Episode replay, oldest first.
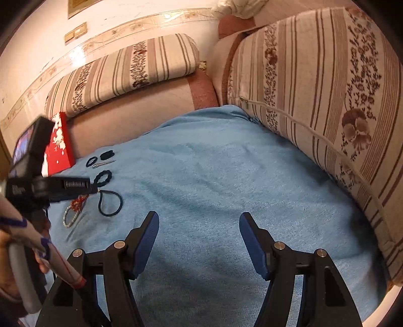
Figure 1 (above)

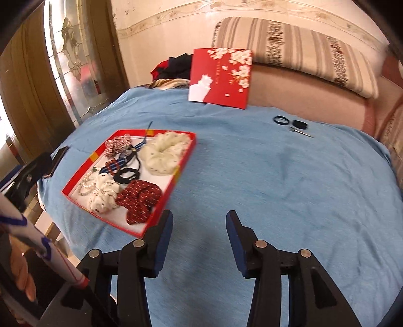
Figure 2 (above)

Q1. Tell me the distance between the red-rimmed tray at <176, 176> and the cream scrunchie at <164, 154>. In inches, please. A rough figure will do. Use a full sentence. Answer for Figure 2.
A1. The distance from the red-rimmed tray at <176, 176> to the cream scrunchie at <164, 154> is 2 in.

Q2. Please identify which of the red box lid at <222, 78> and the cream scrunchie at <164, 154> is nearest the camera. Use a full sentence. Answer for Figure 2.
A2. Out of the red box lid at <222, 78> and the cream scrunchie at <164, 154>, closest to the camera is the cream scrunchie.

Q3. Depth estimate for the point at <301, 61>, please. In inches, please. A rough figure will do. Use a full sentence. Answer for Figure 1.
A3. The z-distance from the camera to the point at <301, 61> is 7 in.

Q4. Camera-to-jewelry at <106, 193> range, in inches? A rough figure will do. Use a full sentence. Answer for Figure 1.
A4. The distance from the camera to the jewelry at <106, 193> comes out to 12 in.

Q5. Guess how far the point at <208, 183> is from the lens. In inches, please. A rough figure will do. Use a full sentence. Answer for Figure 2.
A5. From where the picture was taken, the point at <208, 183> is about 12 in away.

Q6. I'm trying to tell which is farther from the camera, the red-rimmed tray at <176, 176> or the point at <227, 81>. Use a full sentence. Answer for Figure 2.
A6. When the red-rimmed tray at <176, 176> and the point at <227, 81> are compared by camera distance, the farther is the point at <227, 81>.

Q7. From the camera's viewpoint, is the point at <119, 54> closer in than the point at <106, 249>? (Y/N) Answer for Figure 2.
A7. N

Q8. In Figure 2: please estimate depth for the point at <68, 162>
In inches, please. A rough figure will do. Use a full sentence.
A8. The distance between the lens and the point at <68, 162> is 16 in.

